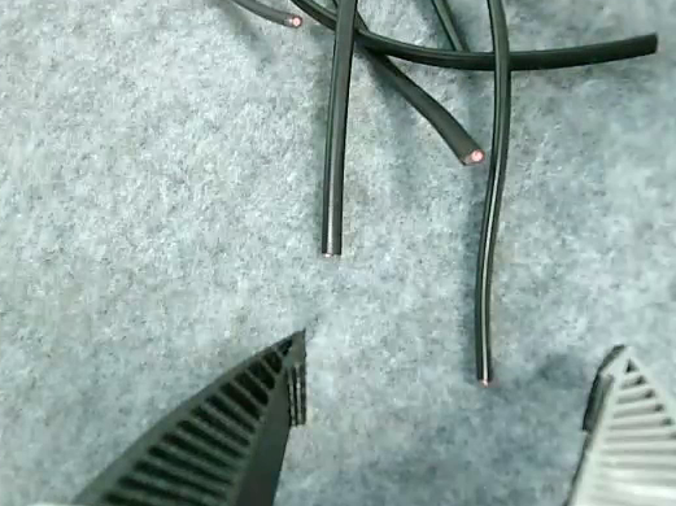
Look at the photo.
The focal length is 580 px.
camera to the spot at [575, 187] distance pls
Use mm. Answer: 136 millimetres
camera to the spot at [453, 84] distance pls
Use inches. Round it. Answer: 6 inches
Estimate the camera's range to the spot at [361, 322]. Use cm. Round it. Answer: 14 centimetres
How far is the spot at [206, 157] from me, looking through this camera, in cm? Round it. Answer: 17 centimetres
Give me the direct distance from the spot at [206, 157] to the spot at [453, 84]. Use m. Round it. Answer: 0.07 metres
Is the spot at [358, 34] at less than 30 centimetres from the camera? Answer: yes
